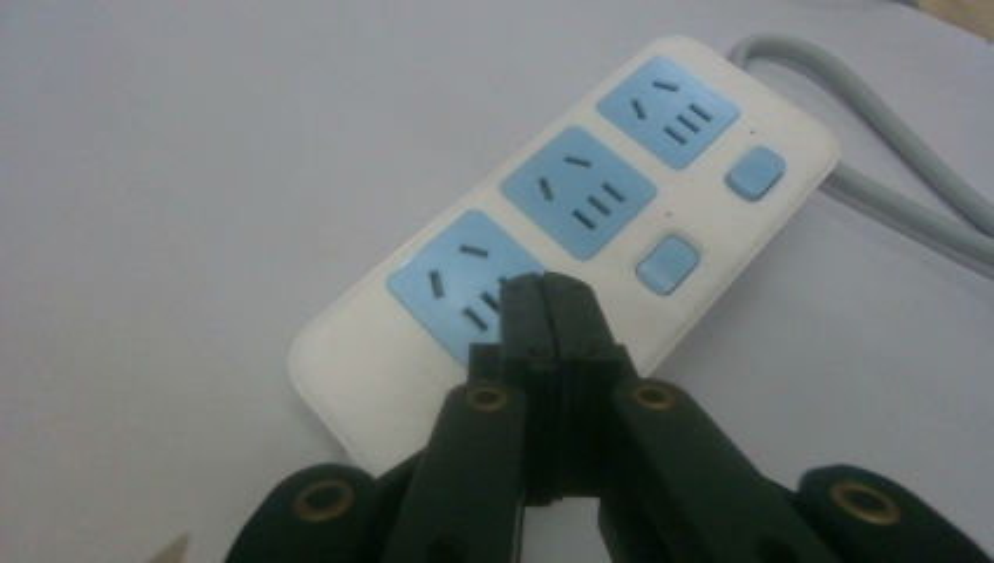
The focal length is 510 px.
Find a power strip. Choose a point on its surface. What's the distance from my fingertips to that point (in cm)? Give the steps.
Where the fingertips would meet: at (536, 320), depth ≈ 11.2 cm
Power strip: at (643, 198), depth ≈ 14.5 cm
Forward = object depth - fingertip depth = 14.5 - 11.2 = 3.3 cm
Right of the fingertips ≈ 3.3 cm
Down from the fingertips ≈ -3.2 cm
Distance = √(forward² + right² + down²) = √(3.3² + 3.3² + (-3.2)²) = 5.7 cm
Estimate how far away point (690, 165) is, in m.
0.15
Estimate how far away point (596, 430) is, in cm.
8.0
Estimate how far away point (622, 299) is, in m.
0.13
